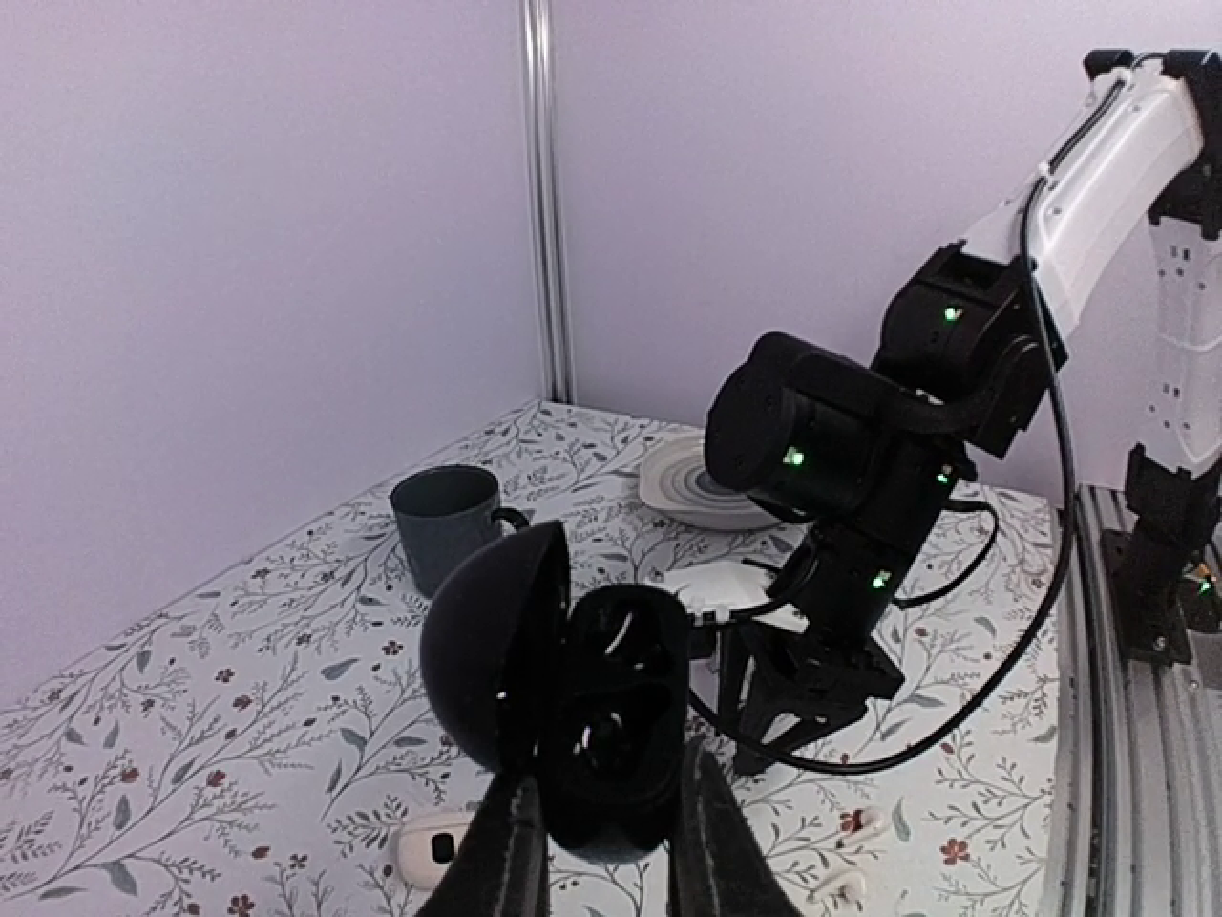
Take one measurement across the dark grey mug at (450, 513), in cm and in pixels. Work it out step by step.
True size ≈ 9.5 cm
Opposite edges: (403, 548), (496, 480)
Size in the image = √((496 − 403)² + (548 − 480)²) = 115 px
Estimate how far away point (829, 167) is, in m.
0.667
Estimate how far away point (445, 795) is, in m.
0.347
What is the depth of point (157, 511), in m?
0.495
